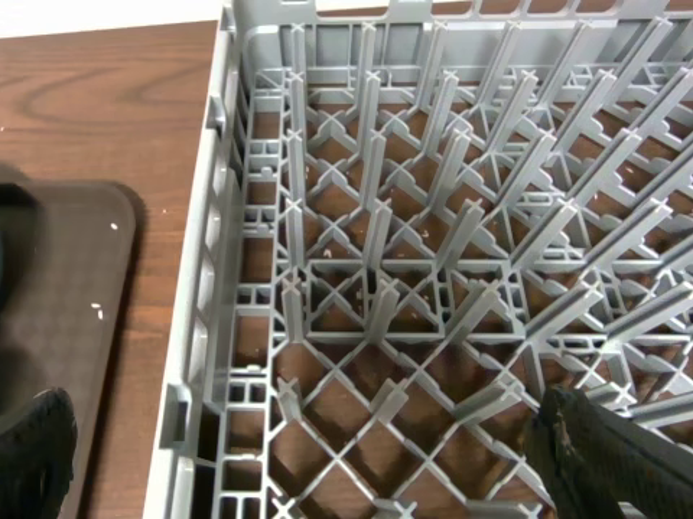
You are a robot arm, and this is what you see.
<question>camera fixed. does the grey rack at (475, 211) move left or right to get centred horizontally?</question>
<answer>left</answer>
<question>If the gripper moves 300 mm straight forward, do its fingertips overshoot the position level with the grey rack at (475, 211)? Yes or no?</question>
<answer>Yes</answer>
